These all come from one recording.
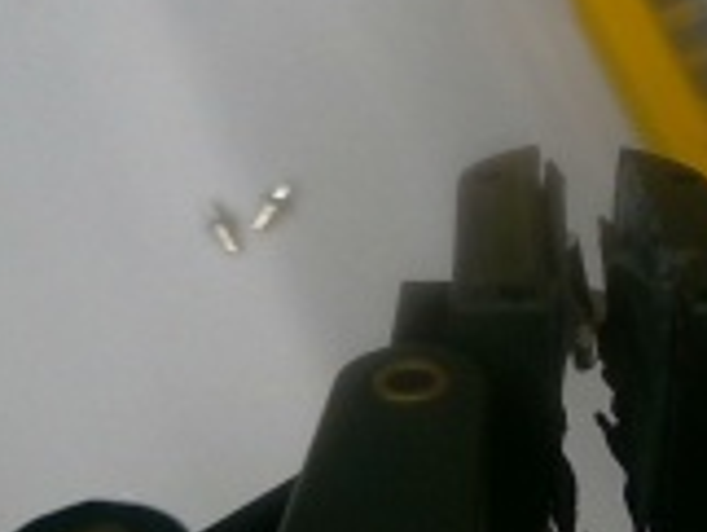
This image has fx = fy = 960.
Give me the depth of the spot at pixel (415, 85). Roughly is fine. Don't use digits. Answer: twelve inches
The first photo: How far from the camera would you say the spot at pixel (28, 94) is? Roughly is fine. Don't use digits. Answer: twelve inches
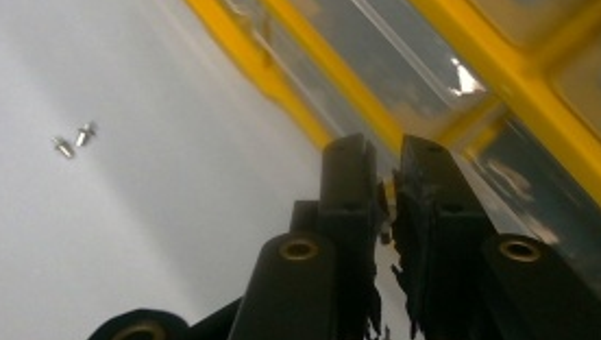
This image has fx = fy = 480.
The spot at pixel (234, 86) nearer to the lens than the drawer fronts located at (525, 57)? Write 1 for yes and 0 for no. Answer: 0
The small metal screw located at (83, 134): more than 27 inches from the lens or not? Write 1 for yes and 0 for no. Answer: 0
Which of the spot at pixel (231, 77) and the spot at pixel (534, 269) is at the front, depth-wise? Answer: the spot at pixel (534, 269)
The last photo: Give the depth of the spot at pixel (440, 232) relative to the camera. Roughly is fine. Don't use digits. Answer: three inches
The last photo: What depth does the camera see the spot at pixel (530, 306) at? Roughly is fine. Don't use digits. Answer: two inches
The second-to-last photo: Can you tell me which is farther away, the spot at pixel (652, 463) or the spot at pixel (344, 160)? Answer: the spot at pixel (344, 160)
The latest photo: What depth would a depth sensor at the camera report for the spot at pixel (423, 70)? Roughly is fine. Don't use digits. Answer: six inches
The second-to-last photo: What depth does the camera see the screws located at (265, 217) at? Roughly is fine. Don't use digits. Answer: twelve inches
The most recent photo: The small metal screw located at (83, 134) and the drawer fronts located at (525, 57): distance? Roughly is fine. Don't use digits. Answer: twelve inches
